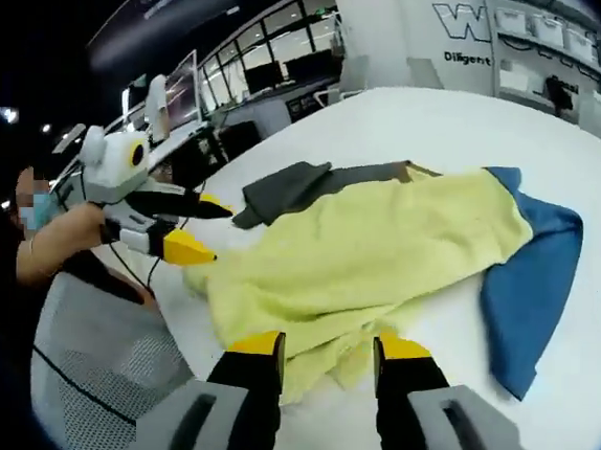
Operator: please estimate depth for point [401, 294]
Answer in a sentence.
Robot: Its depth is about 16.1 centimetres.
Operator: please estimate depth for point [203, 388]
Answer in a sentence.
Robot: Its depth is about 5.4 centimetres.
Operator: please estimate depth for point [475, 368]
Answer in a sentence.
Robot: Its depth is about 9.4 centimetres.
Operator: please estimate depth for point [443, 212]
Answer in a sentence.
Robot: Its depth is about 19.7 centimetres.
